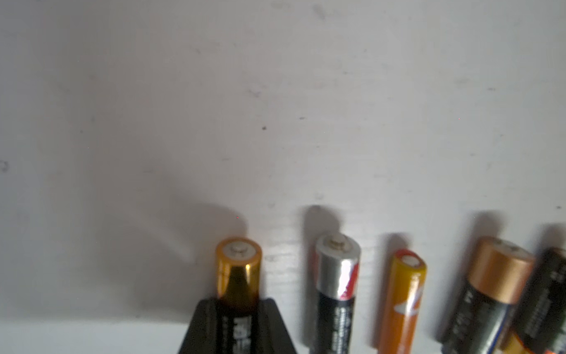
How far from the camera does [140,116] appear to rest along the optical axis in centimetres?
7.1

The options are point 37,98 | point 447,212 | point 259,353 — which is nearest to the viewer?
point 37,98

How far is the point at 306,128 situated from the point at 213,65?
3.2 centimetres

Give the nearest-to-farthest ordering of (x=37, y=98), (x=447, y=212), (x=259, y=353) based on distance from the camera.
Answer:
(x=37, y=98) < (x=259, y=353) < (x=447, y=212)

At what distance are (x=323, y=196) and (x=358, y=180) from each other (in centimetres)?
1.2

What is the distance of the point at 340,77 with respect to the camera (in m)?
0.08

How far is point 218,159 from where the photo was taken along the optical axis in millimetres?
81

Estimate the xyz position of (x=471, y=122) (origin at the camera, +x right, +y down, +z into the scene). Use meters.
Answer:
(0.059, -0.017, 0.099)

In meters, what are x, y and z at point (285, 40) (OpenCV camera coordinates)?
(0.001, -0.035, 0.075)

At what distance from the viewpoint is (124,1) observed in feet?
0.20

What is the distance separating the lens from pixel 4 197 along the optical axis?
2.67 inches

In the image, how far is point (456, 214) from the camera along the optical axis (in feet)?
0.36

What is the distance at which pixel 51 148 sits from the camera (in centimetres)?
6.7

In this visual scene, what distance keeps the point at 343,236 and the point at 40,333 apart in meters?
0.10

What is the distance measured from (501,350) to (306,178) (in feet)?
0.39

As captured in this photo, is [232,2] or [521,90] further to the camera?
[521,90]

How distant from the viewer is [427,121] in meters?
0.10

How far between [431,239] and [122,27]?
0.389 ft

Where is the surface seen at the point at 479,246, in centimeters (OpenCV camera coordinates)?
(6.9, 2.3, 11.5)

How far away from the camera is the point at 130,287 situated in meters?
0.09

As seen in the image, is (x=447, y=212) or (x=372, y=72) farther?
(x=447, y=212)

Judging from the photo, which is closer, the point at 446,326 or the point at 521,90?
the point at 521,90

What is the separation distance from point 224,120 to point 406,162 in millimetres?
60
